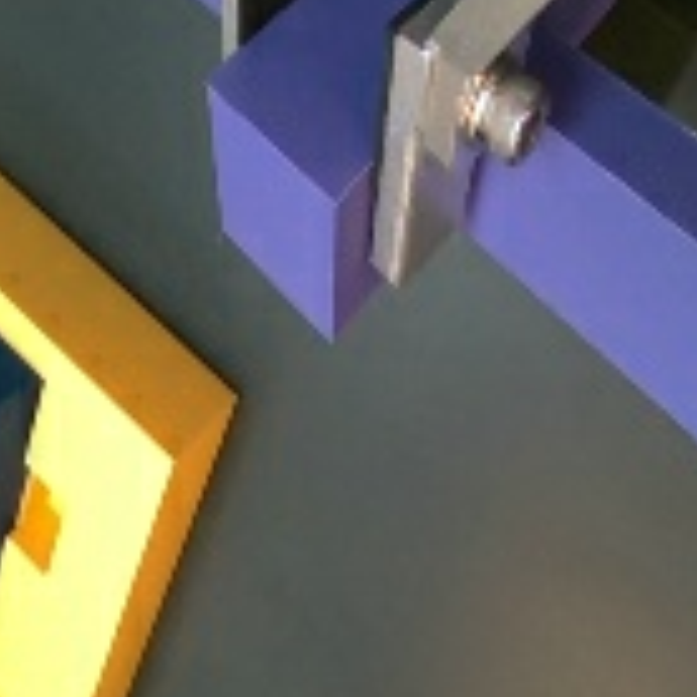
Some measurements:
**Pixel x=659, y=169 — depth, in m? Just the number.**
0.144

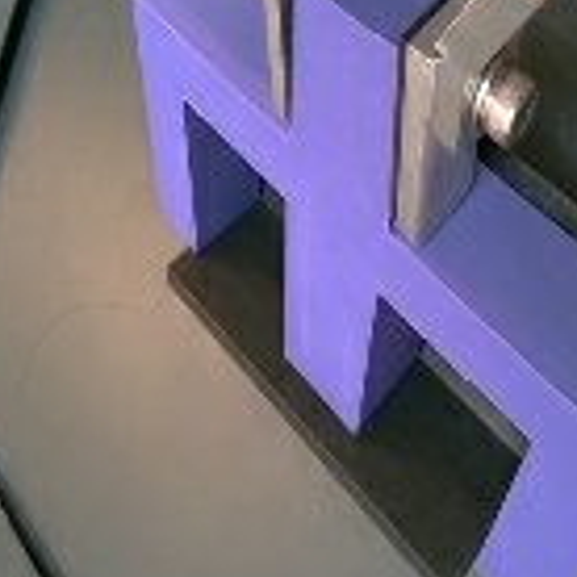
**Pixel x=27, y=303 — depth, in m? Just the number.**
0.321

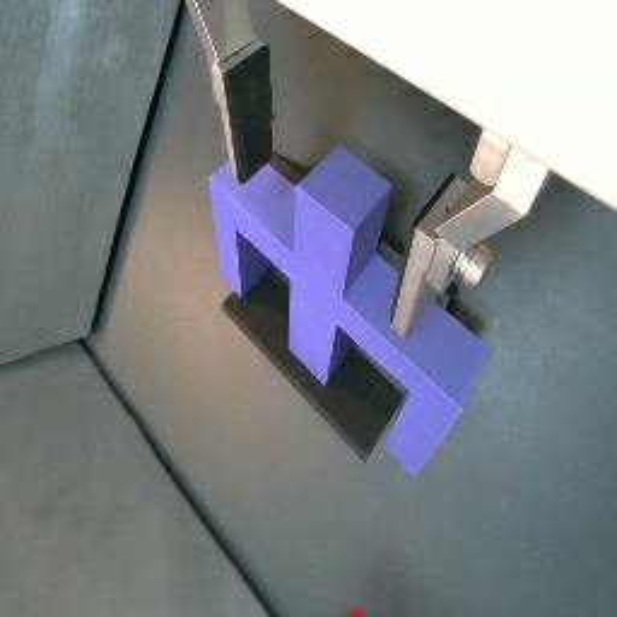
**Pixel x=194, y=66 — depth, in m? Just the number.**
0.299

